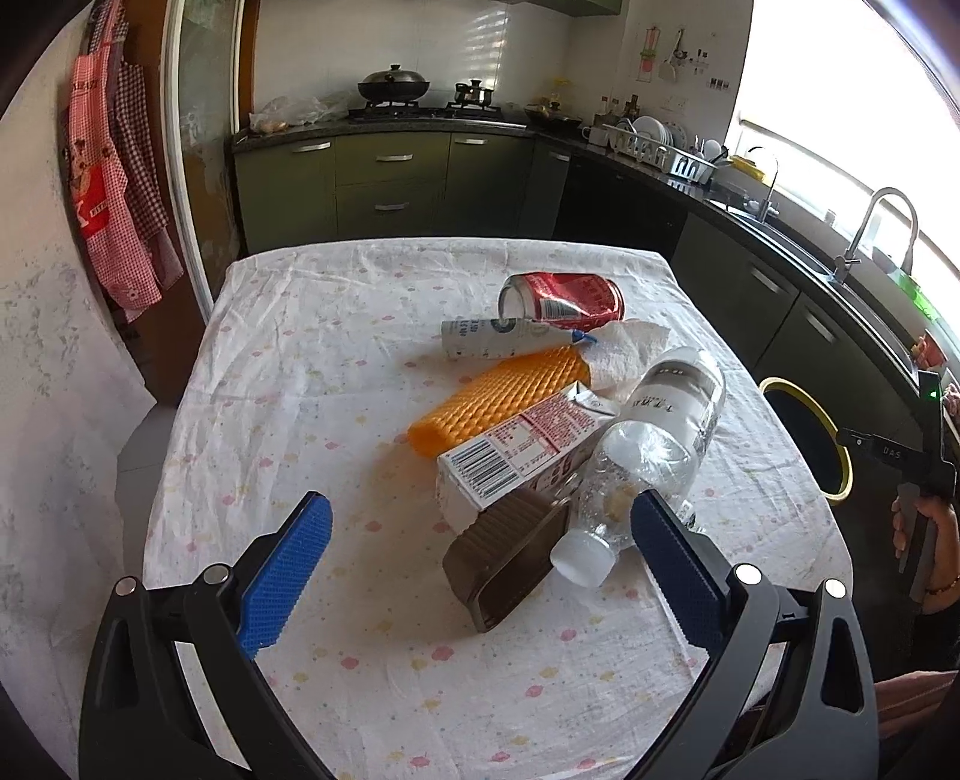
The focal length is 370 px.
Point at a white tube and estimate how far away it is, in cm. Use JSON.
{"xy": [503, 339], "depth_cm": 28.7}
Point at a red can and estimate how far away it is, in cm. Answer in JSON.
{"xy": [563, 296], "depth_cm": 30.9}
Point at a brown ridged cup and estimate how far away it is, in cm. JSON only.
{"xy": [506, 555], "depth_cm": 13.9}
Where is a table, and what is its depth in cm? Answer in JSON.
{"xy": [312, 360], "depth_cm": 29.4}
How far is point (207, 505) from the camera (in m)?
0.19
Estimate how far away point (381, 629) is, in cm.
16.5
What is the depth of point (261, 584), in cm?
6.4
